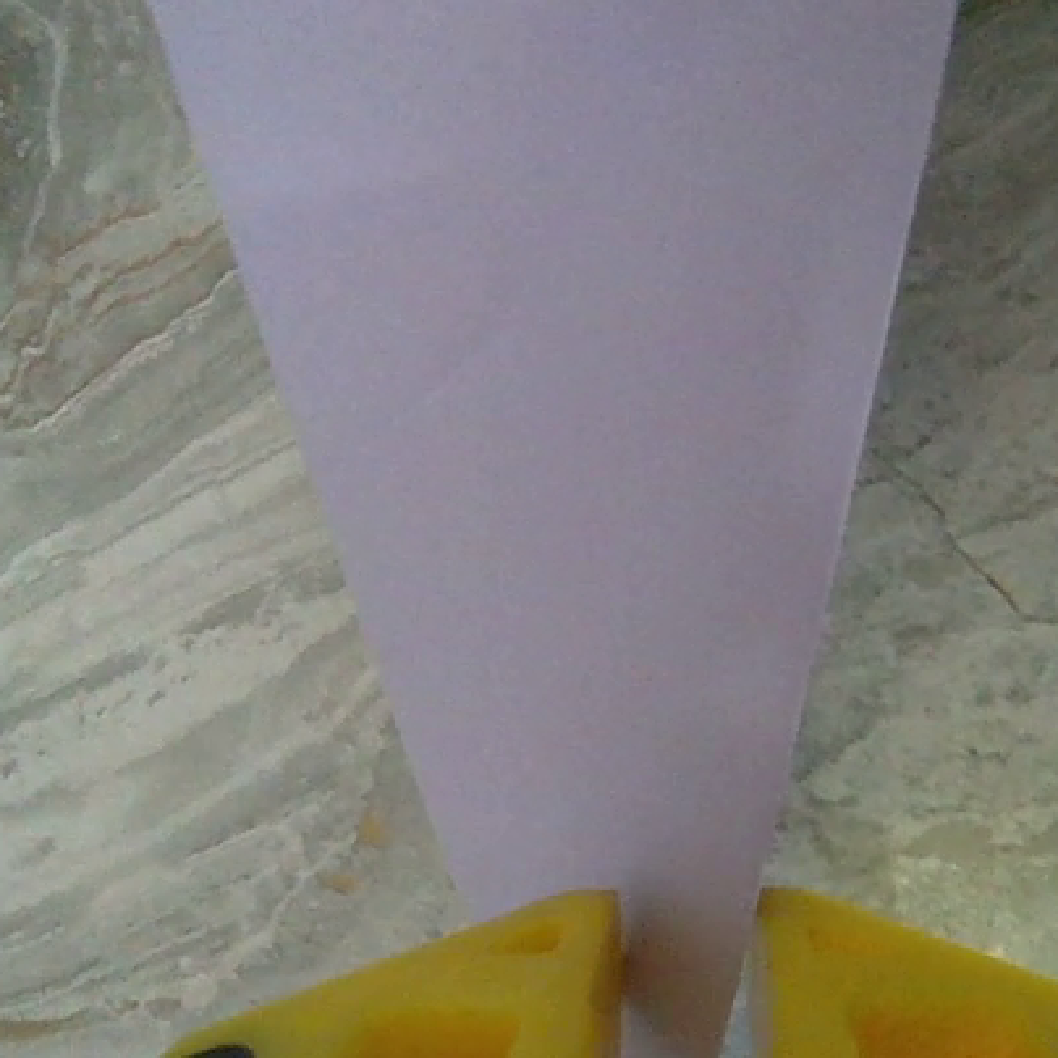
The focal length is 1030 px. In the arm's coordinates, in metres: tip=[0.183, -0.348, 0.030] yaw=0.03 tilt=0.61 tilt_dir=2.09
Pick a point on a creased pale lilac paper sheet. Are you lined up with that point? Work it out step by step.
Creased pale lilac paper sheet: at (566, 192)
Spot straight below the gripper: (702, 928)
Gap right in the image ≈ -0.014 m
Gap up in the image ≈ 0.075 m
Image right, in the arm's axes = (cos(yaw), sin(yaw)) = (cos(0.03), sin(0.03)) = (1.000, 0.030)
Image up, in the arm's axes = (-sin(yaw), cos(yaw)) = (-0.030, 1.000)
Move = gap right · image right + gap up · image up = -0.014 · (1.000, 0.030) + 0.075 · (-0.030, 1.000) = (-0.016, 0.075) m
Goal = tip + move = (0.183, -0.348) + (-0.016, 0.075) = (0.167, -0.273) m
Length of the move = √((-0.016)² + 0.075²) = 0.077 m
Lined up (within 0.02 m)? 0.077 ≥ 0.02, so no
